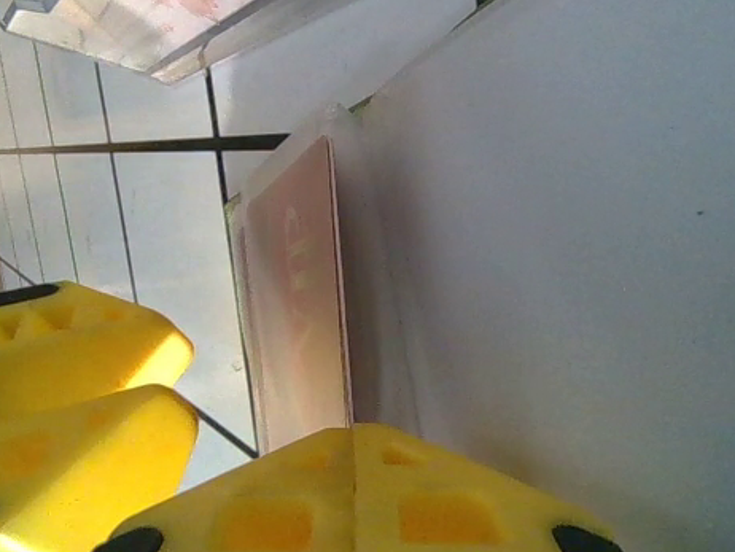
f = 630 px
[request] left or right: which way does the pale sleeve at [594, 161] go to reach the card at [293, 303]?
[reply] left
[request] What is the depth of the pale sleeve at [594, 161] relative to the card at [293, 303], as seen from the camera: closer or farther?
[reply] closer
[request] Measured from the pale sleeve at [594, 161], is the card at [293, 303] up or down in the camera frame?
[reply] down
